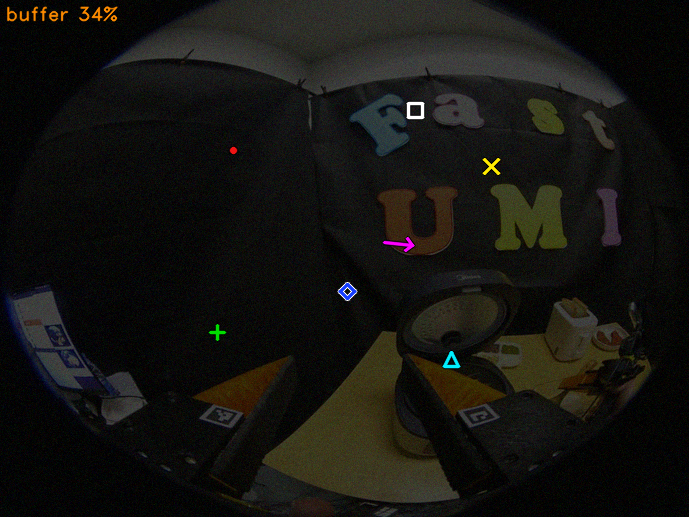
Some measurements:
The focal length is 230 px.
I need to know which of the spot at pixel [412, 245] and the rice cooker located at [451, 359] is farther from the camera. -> spot at pixel [412, 245]
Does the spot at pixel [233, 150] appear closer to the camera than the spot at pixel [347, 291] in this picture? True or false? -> True
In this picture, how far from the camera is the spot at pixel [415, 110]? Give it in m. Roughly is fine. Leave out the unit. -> 0.75
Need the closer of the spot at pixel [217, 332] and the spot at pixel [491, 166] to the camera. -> spot at pixel [217, 332]
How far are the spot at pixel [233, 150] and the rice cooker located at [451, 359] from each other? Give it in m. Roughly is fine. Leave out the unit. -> 0.90
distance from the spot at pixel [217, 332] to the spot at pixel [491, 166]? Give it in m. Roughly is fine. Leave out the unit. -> 1.18
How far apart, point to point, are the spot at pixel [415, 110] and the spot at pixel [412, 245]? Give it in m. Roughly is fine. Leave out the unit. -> 0.67
